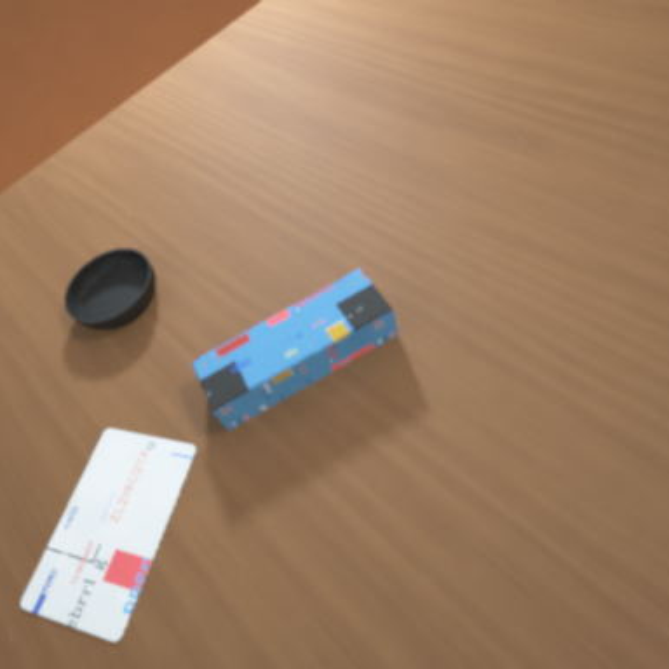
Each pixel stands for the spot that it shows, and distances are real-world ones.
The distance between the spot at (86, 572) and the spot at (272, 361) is 123mm.
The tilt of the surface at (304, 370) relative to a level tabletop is 89°.
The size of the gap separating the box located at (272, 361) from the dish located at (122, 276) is 64mm.
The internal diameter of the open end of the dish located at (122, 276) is 52mm.
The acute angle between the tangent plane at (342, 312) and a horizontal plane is 0°.
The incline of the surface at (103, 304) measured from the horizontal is 0°.
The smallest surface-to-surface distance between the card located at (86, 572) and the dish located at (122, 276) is 60mm.
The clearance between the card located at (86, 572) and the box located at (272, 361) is 18mm.
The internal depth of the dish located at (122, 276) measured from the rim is 12mm.
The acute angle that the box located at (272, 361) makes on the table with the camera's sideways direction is 28°.
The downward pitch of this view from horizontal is 54°.
